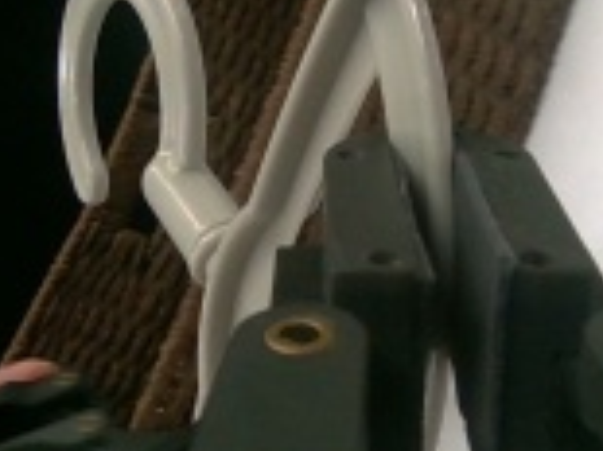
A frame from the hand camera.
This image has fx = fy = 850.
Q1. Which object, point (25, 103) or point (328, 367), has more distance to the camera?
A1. That's point (25, 103).

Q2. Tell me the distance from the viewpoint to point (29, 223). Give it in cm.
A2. Somewhere near 127.8 cm.

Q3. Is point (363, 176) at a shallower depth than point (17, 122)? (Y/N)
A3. Y

